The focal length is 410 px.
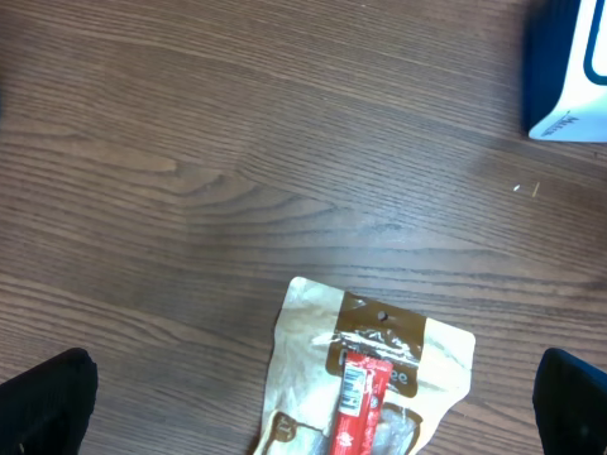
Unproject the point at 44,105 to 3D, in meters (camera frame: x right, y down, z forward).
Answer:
(-0.211, -0.100, 0.336)

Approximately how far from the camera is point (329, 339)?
32.4 centimetres

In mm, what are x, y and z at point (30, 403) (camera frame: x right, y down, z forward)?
(-48, 31, 72)

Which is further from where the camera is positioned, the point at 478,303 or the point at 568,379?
the point at 478,303

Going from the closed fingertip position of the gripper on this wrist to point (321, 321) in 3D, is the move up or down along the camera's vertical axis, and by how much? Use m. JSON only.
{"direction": "down", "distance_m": 0.041}

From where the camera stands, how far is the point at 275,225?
1.090ft

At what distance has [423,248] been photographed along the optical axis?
333mm

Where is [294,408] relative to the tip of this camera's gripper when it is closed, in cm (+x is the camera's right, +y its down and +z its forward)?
(-0.8, 10.9, 22.6)

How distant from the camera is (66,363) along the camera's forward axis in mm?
83

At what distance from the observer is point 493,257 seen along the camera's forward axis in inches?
13.12

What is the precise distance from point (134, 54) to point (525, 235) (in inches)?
14.00

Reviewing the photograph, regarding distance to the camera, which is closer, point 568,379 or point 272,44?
point 568,379

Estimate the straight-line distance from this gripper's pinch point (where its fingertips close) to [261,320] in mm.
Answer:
238

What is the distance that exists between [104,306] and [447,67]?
0.34 m

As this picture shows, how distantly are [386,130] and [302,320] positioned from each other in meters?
0.17

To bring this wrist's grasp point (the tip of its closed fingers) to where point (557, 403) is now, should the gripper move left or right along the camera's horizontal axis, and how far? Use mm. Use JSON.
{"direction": "right", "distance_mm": 49}

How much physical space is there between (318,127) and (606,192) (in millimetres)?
248

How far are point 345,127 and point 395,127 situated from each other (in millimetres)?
41

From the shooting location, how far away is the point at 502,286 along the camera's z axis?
332 millimetres

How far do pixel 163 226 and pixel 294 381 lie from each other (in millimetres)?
160

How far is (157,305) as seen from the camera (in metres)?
0.33

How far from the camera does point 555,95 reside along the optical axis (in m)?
0.29

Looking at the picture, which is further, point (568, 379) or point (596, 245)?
point (596, 245)

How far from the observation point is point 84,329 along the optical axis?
0.33 metres

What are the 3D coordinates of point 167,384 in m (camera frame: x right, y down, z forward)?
(-0.107, 0.124, 0.324)
